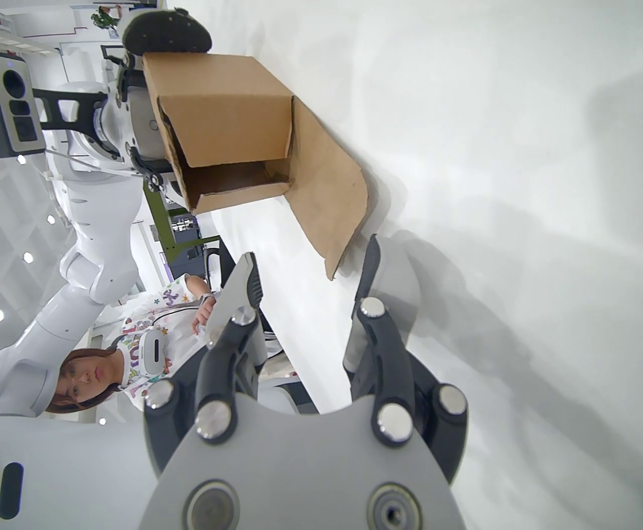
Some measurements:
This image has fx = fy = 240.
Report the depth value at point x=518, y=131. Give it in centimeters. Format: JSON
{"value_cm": 6.0}
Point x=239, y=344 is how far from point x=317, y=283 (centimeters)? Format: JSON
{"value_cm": 13.6}
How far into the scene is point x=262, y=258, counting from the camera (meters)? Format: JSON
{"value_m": 0.354}
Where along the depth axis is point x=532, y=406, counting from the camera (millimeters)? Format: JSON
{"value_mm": 75}
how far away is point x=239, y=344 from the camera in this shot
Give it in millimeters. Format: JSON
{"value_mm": 74}
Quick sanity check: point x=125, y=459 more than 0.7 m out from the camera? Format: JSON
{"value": false}
